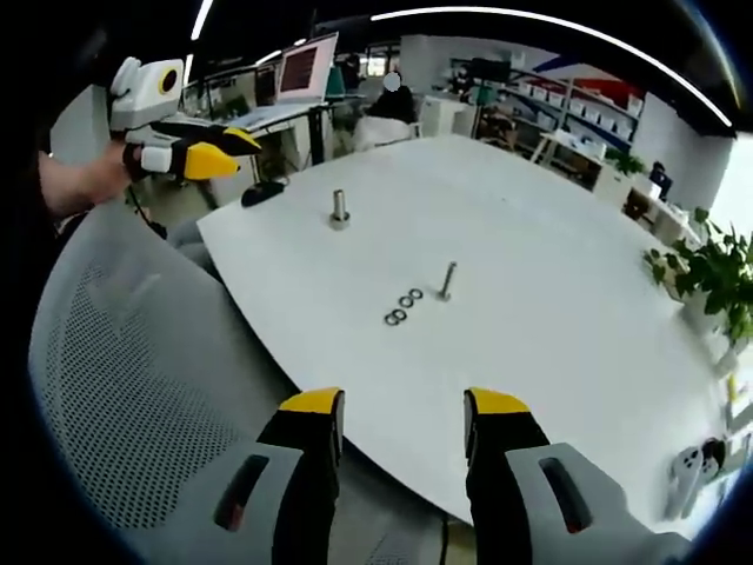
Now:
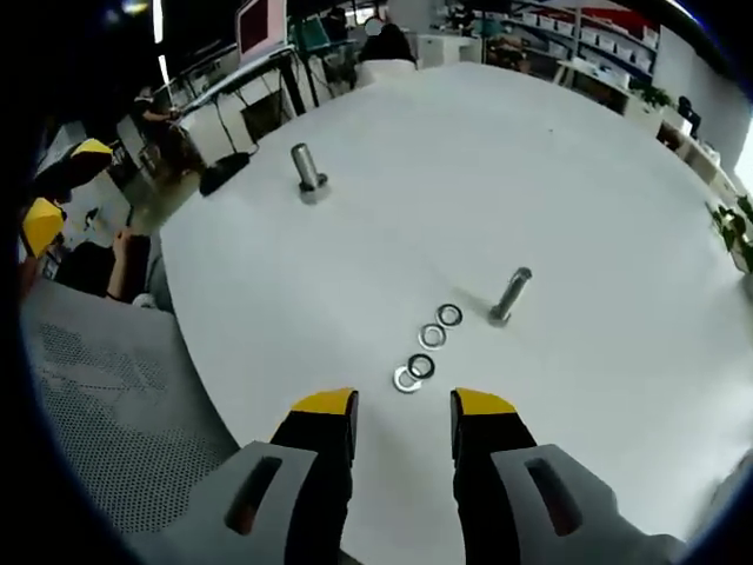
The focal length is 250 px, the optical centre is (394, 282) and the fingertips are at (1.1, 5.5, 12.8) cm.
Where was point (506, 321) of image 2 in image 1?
[448, 298]
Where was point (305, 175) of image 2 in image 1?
[337, 211]
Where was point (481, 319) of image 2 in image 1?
[433, 297]
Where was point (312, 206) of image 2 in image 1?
[337, 231]
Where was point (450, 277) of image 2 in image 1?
[417, 276]
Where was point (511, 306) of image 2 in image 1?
[449, 287]
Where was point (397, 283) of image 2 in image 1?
[388, 276]
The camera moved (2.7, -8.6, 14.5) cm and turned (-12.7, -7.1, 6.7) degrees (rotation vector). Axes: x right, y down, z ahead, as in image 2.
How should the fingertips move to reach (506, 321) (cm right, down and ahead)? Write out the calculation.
Match in image 1: (448, 298)
Lens distortion: small
With the camera's turn undone = (448, 298) rotated by (12.7, 7.1, -6.7) degrees = (481, 233)
Disparity in y = 233 - 321 = -88 px
Pixels from centre = 233 - 282 = -49 px
Depth = (focal length * move down - pixels from centre * move ahead) / disparity = (250 * (-8.6) - (-49) * 14.5) / (-88) = (-2150 - (-710.5)) / (-88) = -1439.5 / (-88) = 16.4 cm
Right of the camera ≈ 7.9 cm
Down from the camera ≈ 2.8 cm
Offset = (right, down, depth) - fingertips = (7.9, 2.8, 16.4) - (1.1, 5.5, 12.8) = (6.8, -2.7, 3.6) cm
If I closed now, would that point be between the fingertips? no
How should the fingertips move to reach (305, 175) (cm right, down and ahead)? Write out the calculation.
Match in image 1: (337, 211)
Lens distortion: too large to triangulate
Depth ≈ 23.6 cm
Right of the camera ≈ -9.5 cm
Down from the camera ≈ -11.3 cm
Offset = (right, down, depth) - fingertips = (-9.5, -11.3, 23.6) - (1.1, 5.5, 12.8) = (-10.6, -16.8, 10.8) cm
If I closed now, would that point be between the fingertips? no
